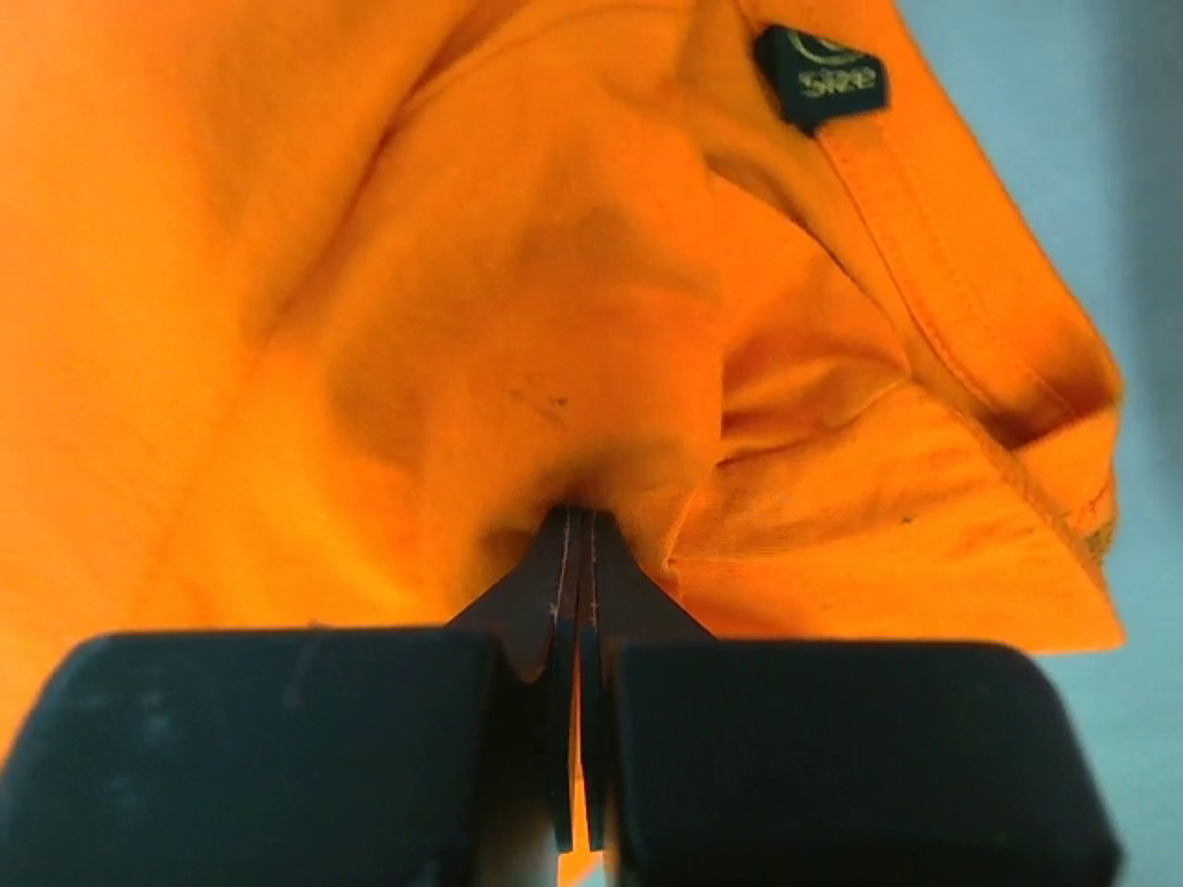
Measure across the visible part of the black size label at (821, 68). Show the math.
Physical size ≈ 1.5 cm
Endpoints: (771, 88), (865, 52)
Size in pixels = √((865 - 771)² + (88 - 52)²) = 101 px
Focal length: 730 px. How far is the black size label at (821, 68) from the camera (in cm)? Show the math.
Distance from the camera = focal length × physical size / size in pixels = 730 × 1.5 / 101 = 10.8 cm
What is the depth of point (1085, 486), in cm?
13.5
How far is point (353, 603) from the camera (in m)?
0.16
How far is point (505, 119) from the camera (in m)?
0.12
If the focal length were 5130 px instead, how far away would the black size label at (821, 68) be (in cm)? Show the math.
Distance from the camera = focal length × physical size / size in pixels = 5130 × 1.5 / 101 = 76.2 cm
